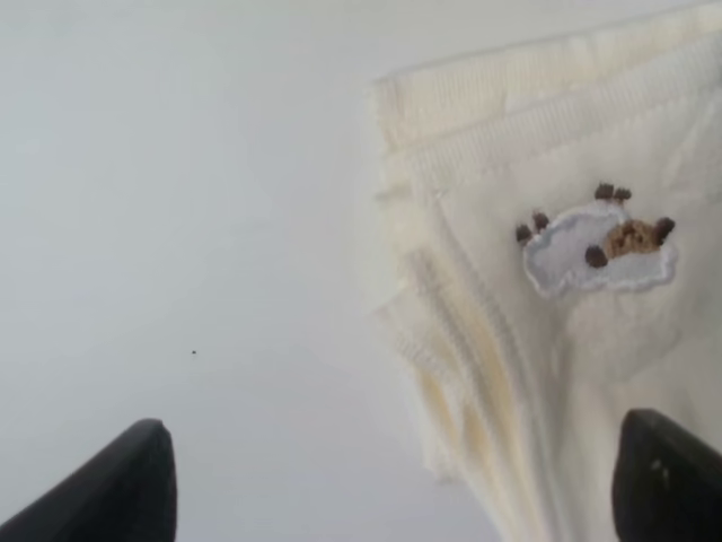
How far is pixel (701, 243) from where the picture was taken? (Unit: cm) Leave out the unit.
21.8
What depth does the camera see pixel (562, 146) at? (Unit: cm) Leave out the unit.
22.0
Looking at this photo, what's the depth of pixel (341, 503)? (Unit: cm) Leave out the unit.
25.7
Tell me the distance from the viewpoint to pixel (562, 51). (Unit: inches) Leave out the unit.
8.4
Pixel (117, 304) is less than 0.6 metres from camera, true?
yep
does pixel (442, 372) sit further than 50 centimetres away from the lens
nope
